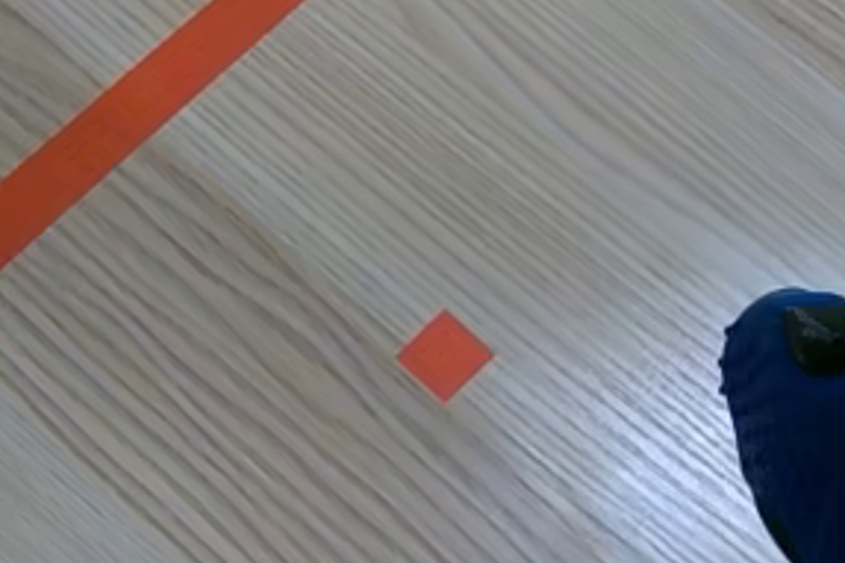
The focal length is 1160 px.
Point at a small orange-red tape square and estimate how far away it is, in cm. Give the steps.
Location: (443, 358)
Edge pixels: (419, 381), (469, 331)
Size in the image = sqrt((469 - 419)^2 + (381 - 331)^2) = 71 px
True size: about 2.0 cm
Depth = focal length * true size / size in the image = 1160 * 2.0 / 71 = 32.7 cm
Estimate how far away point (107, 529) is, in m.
0.29
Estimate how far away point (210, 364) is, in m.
0.31
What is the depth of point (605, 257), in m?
0.33
